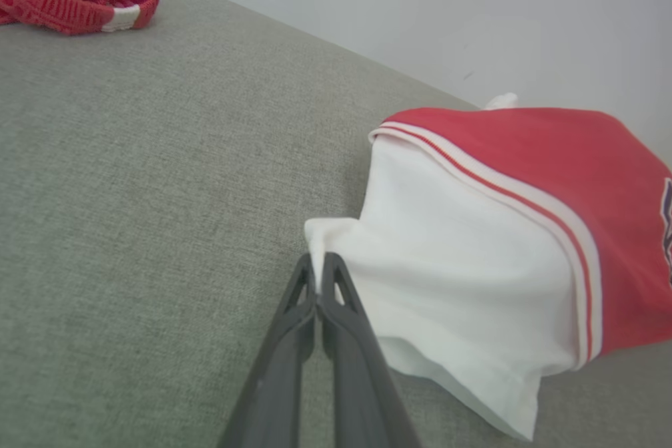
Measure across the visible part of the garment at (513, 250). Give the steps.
Physical size ≈ 16.2 cm
Endpoints: (373, 145), (638, 344)
Apparent size = √((638 - 373)² + (344 - 145)²) = 331 px
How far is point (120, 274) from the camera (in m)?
0.116
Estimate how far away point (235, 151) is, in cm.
16.4
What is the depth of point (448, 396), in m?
0.132
